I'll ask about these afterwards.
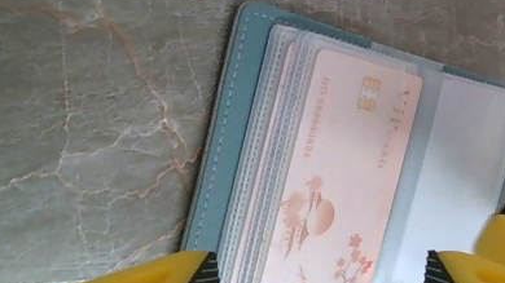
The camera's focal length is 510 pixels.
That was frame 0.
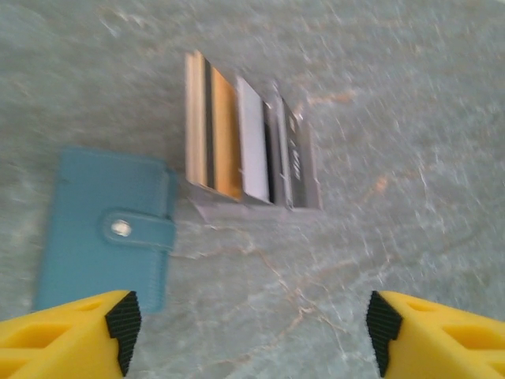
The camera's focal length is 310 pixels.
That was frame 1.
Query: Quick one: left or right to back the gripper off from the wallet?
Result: right
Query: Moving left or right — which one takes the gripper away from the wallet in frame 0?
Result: left
